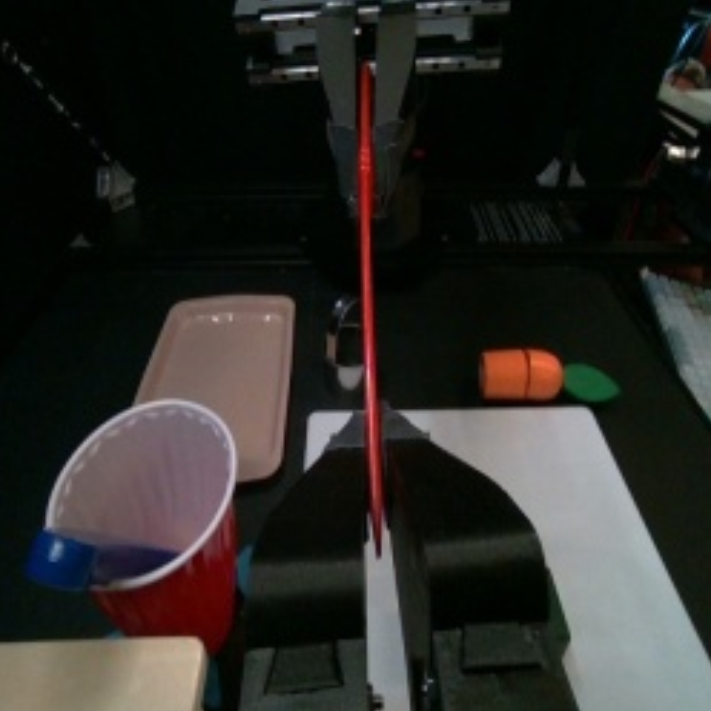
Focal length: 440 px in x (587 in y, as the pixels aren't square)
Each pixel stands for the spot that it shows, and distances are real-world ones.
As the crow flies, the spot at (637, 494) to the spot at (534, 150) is 598 millimetres.
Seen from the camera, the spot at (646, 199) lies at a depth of 816 millimetres.
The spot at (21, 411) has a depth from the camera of 455 millimetres.
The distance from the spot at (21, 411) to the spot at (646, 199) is 996 millimetres.
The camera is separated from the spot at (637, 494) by 385 millimetres.
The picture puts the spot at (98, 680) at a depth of 179 millimetres.
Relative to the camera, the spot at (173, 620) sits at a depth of 236 millimetres.
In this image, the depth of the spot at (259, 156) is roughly 850 millimetres.
